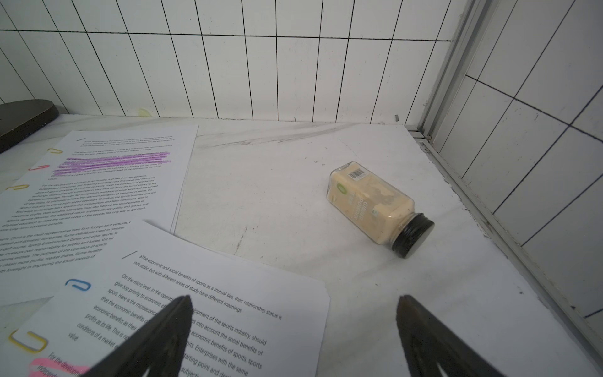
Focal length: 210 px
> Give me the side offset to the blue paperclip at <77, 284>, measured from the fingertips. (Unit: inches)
7.5 inches to the left
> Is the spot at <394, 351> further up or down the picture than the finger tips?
down
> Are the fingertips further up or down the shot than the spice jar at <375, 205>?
down
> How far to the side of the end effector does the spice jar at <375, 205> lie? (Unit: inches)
3.1 inches to the right
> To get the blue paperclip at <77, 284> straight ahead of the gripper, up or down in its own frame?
down
